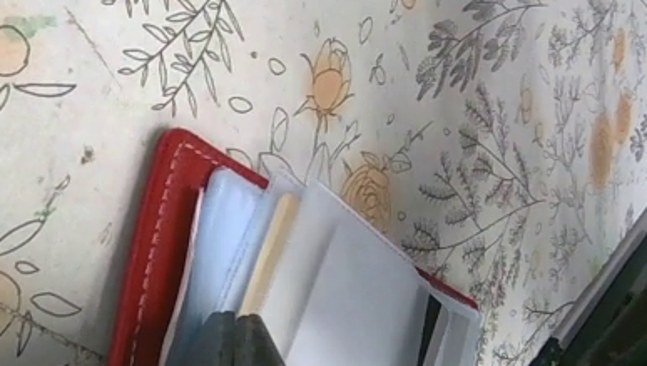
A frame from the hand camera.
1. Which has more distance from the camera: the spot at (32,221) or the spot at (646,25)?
spot at (646,25)
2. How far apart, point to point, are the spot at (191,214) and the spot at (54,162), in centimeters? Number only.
3.2
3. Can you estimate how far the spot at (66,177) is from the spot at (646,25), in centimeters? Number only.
40.0
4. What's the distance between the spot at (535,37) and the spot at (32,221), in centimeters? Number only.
23.5
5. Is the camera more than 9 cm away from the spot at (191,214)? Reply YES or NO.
YES
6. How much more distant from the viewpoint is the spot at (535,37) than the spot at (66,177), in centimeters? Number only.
17.8
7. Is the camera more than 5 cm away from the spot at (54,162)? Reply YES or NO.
YES
